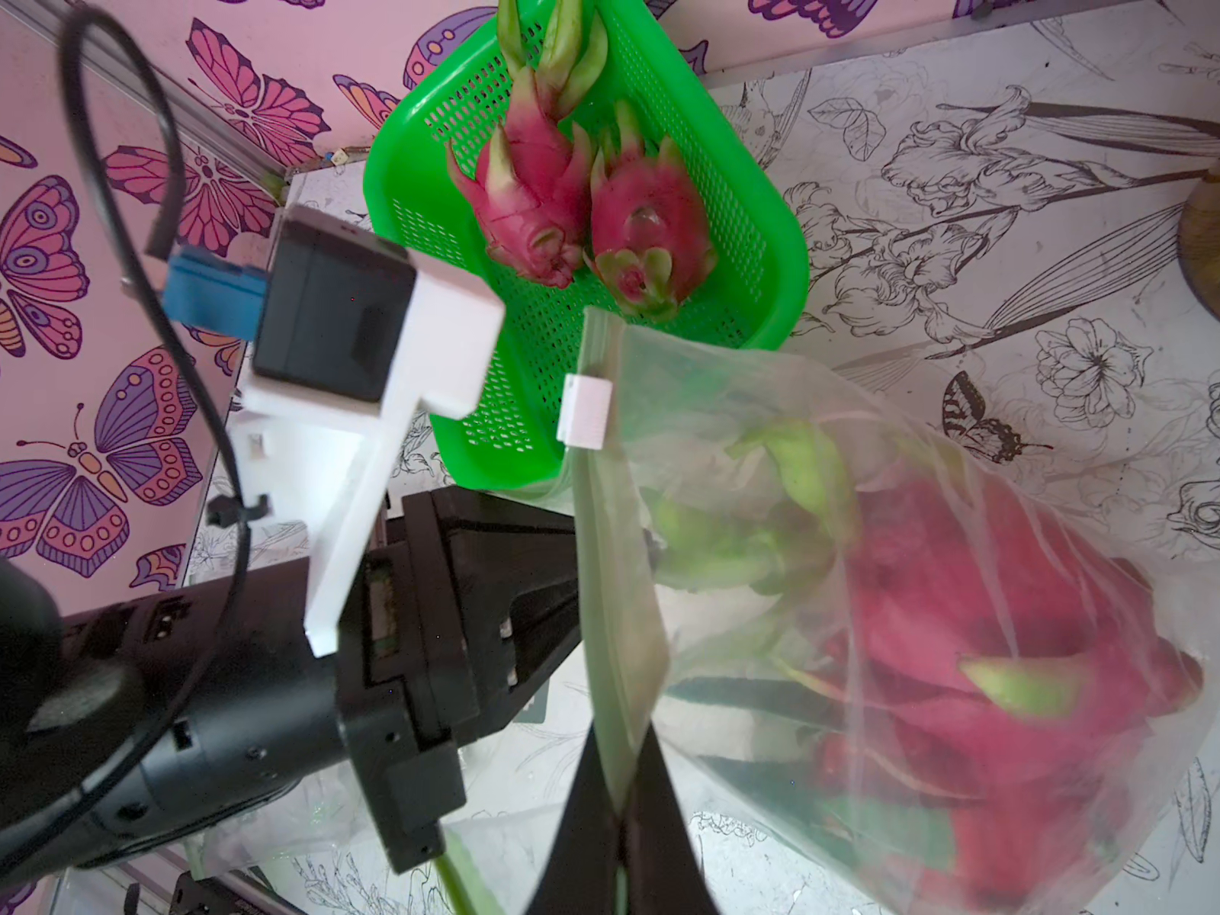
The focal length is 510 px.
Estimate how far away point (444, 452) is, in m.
0.357
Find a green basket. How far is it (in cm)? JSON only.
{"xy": [502, 449], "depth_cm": 39.2}
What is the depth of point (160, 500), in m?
0.637
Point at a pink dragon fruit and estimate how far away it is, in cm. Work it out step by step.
Pixel: (654, 261)
Endpoints: (591, 234), (694, 187)
Size in pixels = √((694 - 591)² + (234 - 187)²) = 113 px
Physical size ≈ 7.6 cm
Distance = focal length · physical size / size in pixels = 510 · 7.6 / 113 = 34.3 cm
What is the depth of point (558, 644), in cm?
18.0
